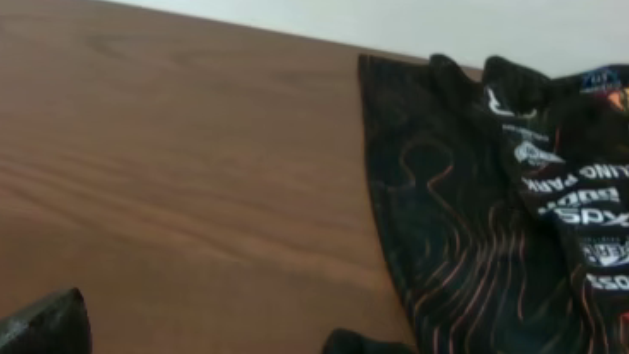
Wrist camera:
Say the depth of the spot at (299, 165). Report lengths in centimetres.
42.0 cm

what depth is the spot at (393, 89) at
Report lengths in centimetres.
52.3 cm

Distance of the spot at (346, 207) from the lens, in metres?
0.384 m

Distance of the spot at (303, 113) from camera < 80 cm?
yes

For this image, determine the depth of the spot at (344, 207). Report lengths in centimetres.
38.3 cm

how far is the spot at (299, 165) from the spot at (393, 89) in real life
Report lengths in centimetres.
15.3 cm

